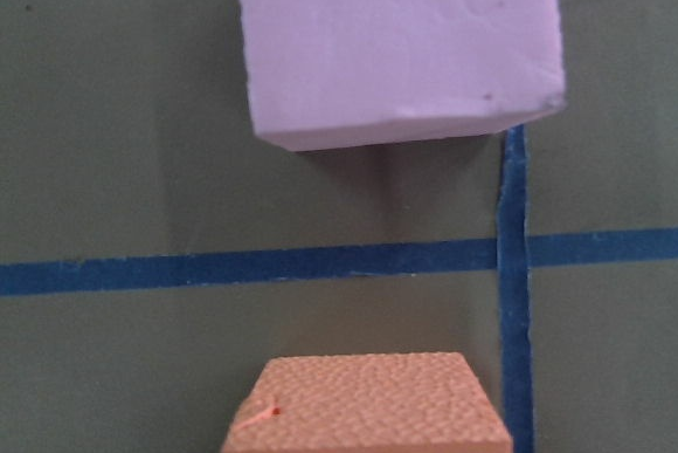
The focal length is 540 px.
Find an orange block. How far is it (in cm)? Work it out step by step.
Pixel: (362, 413)
Endpoints: (237, 414), (496, 414)
Span in pixels = 496 - 237 = 259 px
Physical span: about 5.7 cm
Distance = focal length * physical span / span in pixels = 540 * 5.7 / 259 = 11.9 cm
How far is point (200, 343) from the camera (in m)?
0.166
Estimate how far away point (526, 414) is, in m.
0.169
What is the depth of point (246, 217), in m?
0.165
